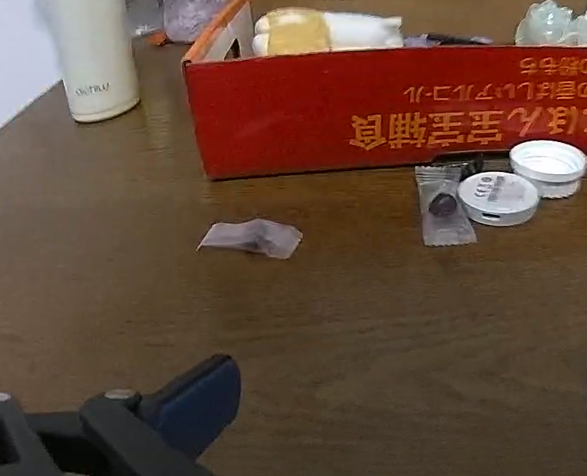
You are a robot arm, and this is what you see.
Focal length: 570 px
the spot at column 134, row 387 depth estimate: 0.207 meters
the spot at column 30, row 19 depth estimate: 0.739 meters
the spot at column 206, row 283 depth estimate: 0.255 meters
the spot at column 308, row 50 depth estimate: 0.389 meters
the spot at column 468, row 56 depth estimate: 0.273 meters
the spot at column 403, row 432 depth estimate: 0.175 meters
